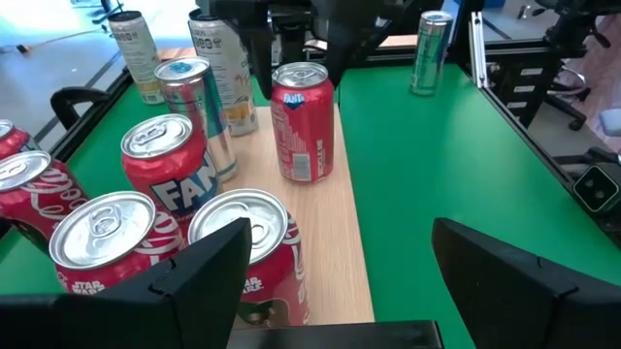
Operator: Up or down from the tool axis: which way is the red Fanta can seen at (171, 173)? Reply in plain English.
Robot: In the gripper's frame, pointing straight at the red Fanta can seen at (171, 173) requires the gripper to move down.
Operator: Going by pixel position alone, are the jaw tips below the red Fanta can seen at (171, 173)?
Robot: Yes.
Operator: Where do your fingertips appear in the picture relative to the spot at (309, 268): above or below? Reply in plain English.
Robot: In the picture, the fingertips are above the spot at (309, 268).
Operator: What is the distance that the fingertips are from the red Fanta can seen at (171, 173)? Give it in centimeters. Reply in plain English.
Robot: The fingertips are 16.7 centimeters from the red Fanta can seen at (171, 173).
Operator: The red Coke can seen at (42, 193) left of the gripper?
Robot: Yes.
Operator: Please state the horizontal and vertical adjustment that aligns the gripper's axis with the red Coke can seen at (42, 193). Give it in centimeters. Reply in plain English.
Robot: To line the gripper up with the red Coke can seen at (42, 193) in its own frame, it should move 25.8 centimeters to the left and 5.5 centimeters down.
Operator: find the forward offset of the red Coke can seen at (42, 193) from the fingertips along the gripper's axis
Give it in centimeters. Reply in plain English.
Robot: That'd be 16.3 centimeters.
